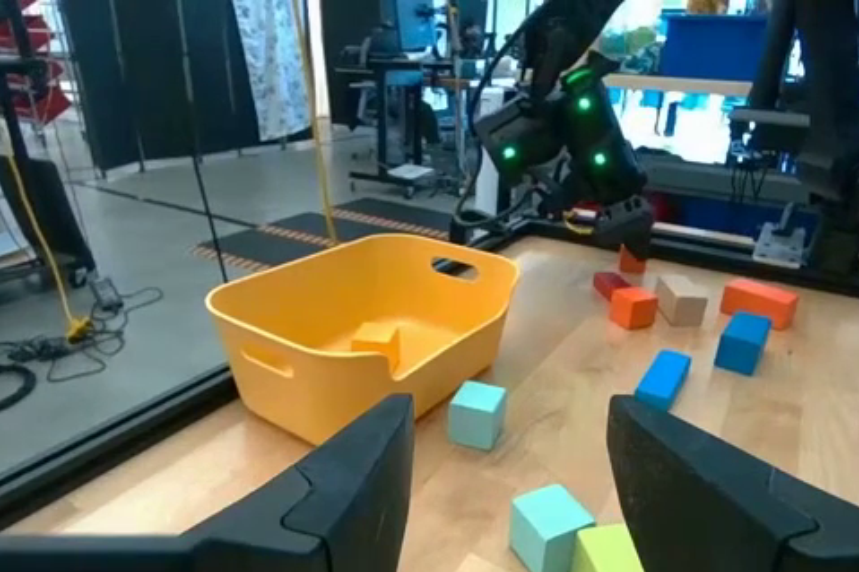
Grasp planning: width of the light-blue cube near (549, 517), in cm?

It's about 4.0 centimetres across.

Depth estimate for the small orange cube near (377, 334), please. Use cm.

Somewhere near 48.8 centimetres.

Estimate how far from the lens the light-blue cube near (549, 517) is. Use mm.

276 millimetres, roughly.

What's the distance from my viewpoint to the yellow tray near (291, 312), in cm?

Roughly 43.5 centimetres.

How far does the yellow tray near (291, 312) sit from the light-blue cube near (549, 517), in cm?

Best guess: 25.3 centimetres.

